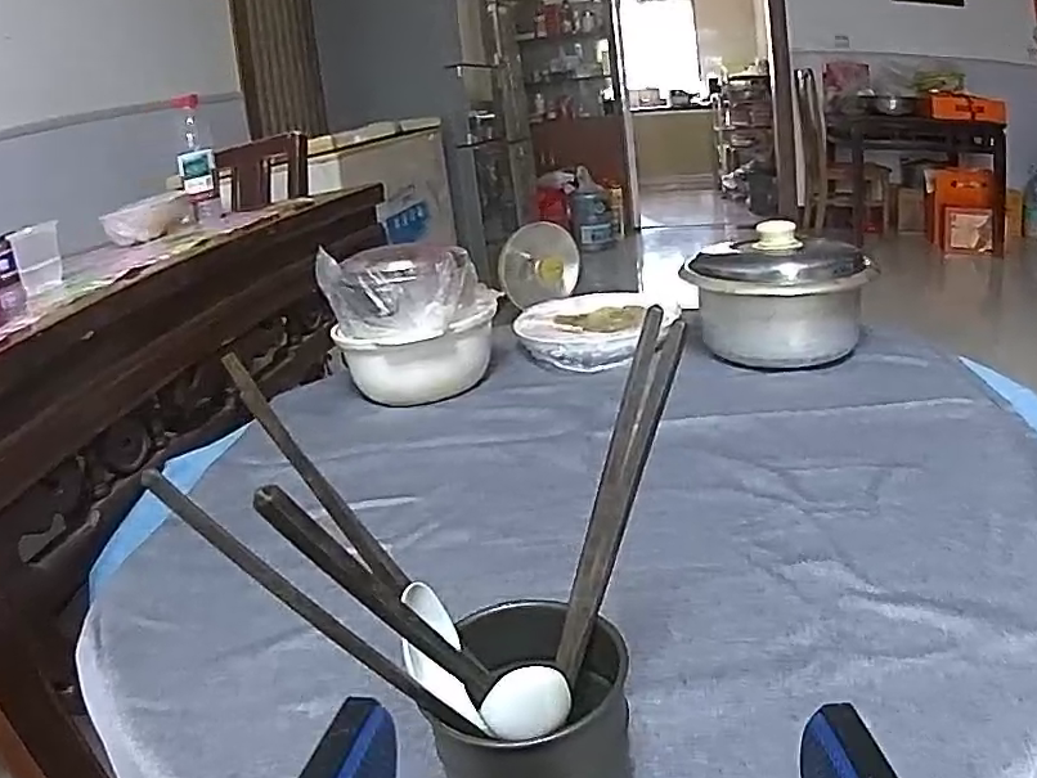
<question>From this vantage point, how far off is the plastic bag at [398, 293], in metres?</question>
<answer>0.757 metres.</answer>
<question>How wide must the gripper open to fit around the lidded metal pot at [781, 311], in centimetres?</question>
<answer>18.5 centimetres.</answer>
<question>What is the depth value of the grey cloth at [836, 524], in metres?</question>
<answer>0.530 metres.</answer>
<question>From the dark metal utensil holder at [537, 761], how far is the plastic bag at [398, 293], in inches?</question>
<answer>23.8 inches.</answer>
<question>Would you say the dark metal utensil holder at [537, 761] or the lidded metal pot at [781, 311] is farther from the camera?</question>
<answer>The lidded metal pot.</answer>
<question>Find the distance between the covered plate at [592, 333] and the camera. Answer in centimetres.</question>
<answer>88.8 centimetres.</answer>
